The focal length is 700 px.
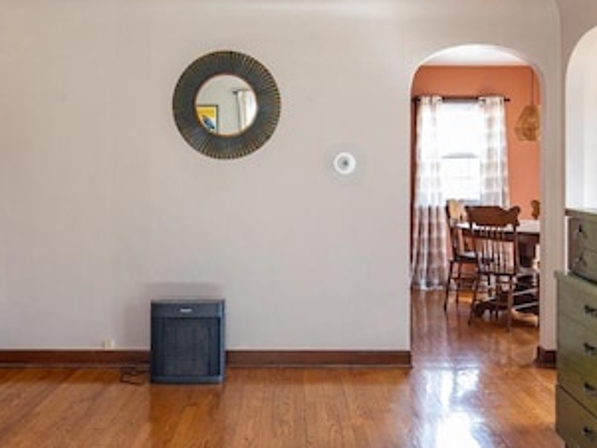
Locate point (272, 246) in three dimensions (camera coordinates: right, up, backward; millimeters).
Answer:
(-173, -145, -4663)

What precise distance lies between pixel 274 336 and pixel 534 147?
181 inches

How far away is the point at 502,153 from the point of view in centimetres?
774

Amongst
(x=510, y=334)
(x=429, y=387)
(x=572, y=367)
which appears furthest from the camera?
(x=510, y=334)

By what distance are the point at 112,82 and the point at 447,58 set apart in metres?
4.05

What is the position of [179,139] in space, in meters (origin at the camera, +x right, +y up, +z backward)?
(-0.79, 0.56, -4.60)

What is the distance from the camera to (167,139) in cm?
460

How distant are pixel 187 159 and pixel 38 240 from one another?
43.9 inches

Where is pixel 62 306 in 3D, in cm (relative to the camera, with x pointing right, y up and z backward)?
(-156, -54, -465)

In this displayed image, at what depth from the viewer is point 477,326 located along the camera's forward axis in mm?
5966

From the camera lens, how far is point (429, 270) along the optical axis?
7889mm

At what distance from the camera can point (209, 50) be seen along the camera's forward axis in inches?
180

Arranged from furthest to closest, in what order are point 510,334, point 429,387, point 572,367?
point 510,334
point 429,387
point 572,367

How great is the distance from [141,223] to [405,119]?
187 cm

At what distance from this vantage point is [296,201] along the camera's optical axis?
4648 mm

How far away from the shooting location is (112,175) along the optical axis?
4604mm

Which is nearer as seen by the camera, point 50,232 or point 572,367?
point 572,367

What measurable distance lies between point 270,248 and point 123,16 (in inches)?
71.4

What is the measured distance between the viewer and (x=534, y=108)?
6798 mm

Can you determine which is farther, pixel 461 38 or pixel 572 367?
pixel 461 38

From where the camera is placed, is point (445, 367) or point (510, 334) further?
point (510, 334)

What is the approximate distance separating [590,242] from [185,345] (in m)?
2.44

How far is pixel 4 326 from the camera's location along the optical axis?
465 cm
